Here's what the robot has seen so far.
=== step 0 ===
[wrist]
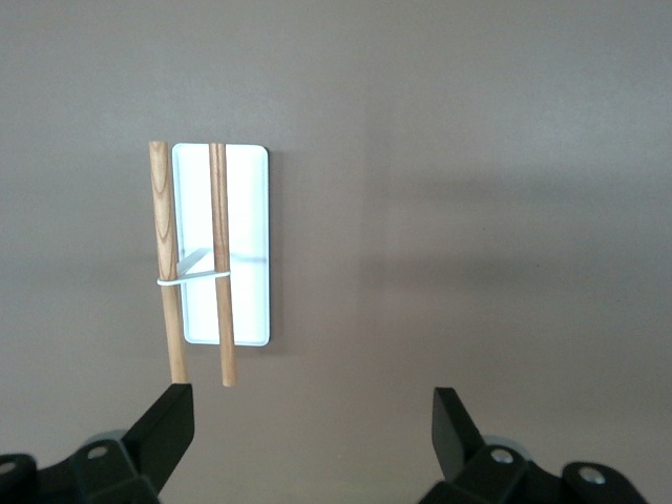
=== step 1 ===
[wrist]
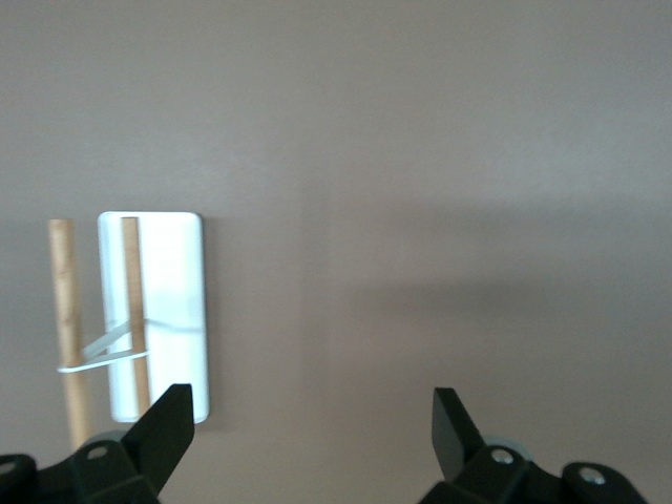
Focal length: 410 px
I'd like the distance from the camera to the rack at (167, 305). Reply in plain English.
The depth is 44.8cm.
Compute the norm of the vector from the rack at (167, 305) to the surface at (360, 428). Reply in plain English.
It's about 26.2cm.
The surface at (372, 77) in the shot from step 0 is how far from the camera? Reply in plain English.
Its depth is about 43.5cm.
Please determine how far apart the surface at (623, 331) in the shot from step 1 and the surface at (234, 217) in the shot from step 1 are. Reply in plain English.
Looks like 45.5cm.
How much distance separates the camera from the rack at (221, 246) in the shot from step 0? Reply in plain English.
I'd estimate 37.8cm.
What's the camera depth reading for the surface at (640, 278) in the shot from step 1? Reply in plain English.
Close to 45.0cm.
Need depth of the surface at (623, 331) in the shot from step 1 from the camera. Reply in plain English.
About 45.9cm from the camera.
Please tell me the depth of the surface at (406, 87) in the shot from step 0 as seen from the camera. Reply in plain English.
About 43.7cm.
